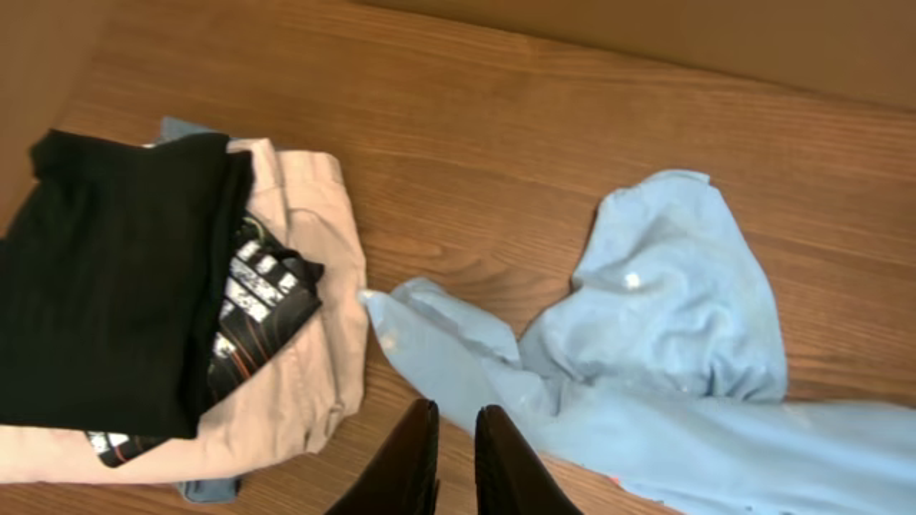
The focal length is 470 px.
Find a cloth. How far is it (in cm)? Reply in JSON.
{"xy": [119, 251], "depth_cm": 33.3}
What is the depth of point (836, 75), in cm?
43.5
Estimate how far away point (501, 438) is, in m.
0.075
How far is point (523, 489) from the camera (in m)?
0.060
